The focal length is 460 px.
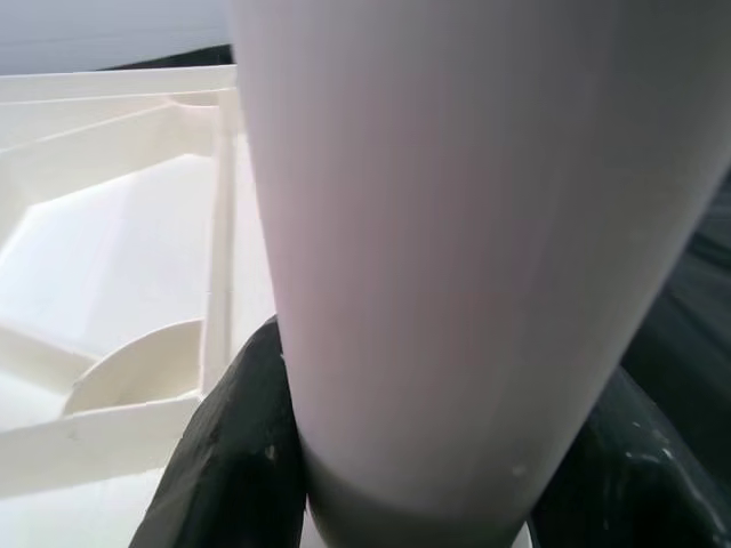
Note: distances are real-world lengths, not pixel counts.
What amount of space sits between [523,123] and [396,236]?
0.052ft

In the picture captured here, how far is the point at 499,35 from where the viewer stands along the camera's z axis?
0.037m

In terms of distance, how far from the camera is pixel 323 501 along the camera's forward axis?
0.215 ft

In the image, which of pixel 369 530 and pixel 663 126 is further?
pixel 369 530

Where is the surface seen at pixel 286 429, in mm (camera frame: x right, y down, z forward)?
(-10, 21, 60)

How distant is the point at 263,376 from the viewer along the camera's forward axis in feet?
0.214

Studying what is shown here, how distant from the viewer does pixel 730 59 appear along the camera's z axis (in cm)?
4.0

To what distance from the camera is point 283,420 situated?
60 millimetres

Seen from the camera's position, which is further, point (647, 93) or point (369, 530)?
point (369, 530)

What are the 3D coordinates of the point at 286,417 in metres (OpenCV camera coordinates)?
(-0.010, 0.020, 0.061)

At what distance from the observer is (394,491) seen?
5.7 cm

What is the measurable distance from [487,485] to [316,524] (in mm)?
30

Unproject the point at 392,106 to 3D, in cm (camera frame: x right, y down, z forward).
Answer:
(0.2, -1.4, 4.1)

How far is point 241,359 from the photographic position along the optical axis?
70mm

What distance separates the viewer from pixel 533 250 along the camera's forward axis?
0.047m

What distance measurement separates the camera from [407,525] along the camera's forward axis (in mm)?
59

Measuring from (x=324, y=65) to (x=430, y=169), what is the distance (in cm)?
1.3

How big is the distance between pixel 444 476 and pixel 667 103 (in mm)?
45
